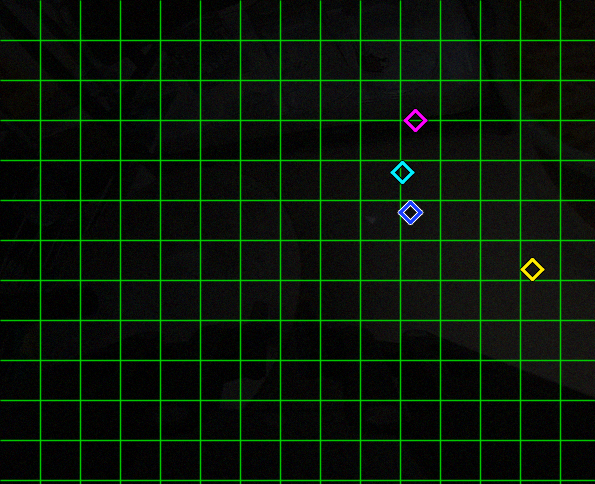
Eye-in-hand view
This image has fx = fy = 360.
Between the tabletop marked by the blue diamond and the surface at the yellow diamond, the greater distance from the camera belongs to the tabletop marked by the blue diamond.
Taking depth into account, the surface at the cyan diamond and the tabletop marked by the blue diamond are 0.03m apart.
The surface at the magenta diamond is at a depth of 0.23m.
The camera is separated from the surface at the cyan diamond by 0.23m.
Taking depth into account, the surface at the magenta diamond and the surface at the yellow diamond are 0.13m apart.
